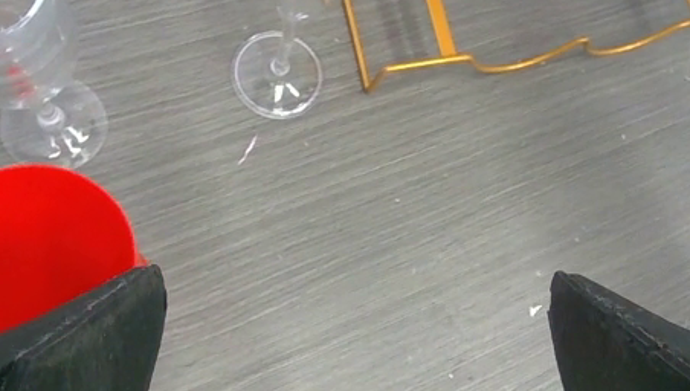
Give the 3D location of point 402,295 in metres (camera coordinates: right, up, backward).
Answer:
(0.041, -0.072, -0.471)

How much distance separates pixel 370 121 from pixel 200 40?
138 mm

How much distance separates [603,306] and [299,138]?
38.3cm

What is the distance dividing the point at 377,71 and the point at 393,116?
3.9 centimetres

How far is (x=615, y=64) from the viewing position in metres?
0.563

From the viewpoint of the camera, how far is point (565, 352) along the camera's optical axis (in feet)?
0.446

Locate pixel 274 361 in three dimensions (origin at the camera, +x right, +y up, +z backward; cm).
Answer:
(-4.7, -11.1, -44.1)

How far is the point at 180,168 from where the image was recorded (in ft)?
1.513

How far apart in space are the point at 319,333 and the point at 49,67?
0.784 feet

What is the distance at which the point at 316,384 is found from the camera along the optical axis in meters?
0.443

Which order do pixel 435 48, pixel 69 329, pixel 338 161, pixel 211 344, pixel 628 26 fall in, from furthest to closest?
pixel 628 26
pixel 435 48
pixel 338 161
pixel 211 344
pixel 69 329

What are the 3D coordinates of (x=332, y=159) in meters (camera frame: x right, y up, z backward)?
(-0.009, 0.026, -0.486)

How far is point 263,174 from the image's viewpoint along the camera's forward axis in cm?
47.2

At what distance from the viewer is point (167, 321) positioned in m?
0.434

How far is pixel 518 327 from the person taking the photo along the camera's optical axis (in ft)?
1.586

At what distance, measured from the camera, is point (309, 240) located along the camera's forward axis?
1.532 ft

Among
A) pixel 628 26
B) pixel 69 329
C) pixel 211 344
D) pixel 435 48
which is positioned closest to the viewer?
pixel 69 329

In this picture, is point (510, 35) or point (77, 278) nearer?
point (77, 278)

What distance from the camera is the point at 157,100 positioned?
47.0 cm

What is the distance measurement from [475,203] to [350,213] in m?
0.099

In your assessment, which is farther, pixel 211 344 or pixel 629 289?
pixel 629 289

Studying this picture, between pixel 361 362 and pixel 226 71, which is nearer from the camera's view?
pixel 361 362

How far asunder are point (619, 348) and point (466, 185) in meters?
0.401
